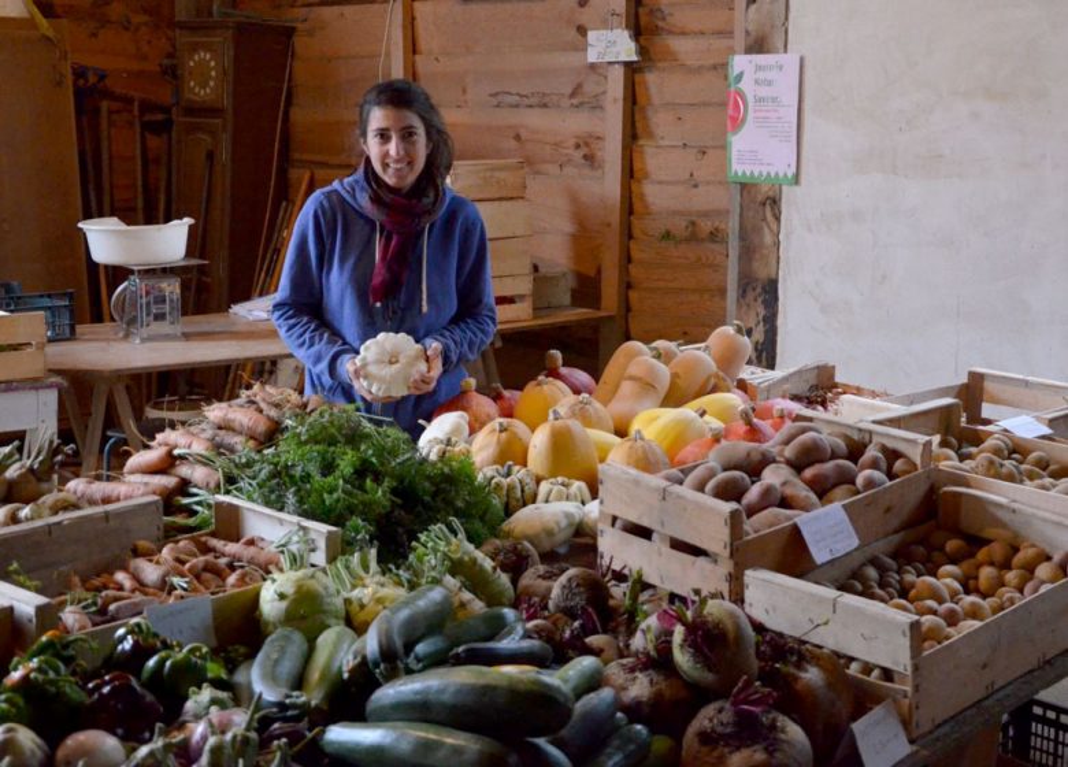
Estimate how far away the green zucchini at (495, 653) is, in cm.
187.7
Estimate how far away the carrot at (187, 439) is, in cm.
296.3
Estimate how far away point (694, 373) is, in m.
3.676
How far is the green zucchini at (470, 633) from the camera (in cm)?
196.4
